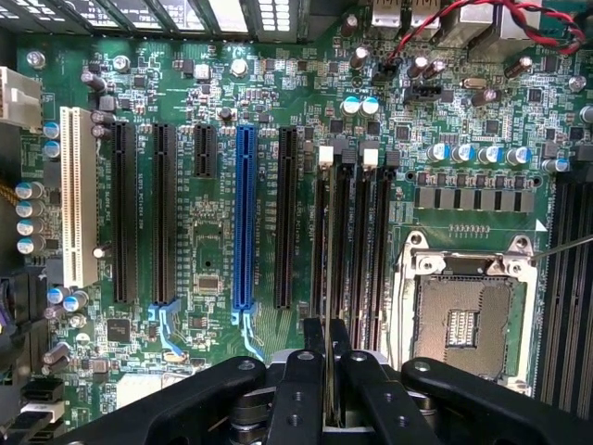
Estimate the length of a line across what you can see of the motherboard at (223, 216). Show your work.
Real size ≈ 27.3 cm
Endpoints: (23, 231), (554, 193)
Size in the image = √((554 − 23)² + (231 − 193)²) = 532 px
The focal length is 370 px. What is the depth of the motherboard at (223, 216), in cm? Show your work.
Distance = focal length × real size ÷ size in the image = 370 × 27.3 ÷ 532 = 19.0 cm
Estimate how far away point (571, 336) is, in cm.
19.4
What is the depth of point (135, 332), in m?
0.195
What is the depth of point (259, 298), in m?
0.194
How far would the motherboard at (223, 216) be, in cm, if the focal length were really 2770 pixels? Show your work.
Distance = focal length × real size ÷ size in the image = 2770 × 27.3 ÷ 532 = 142.1 cm
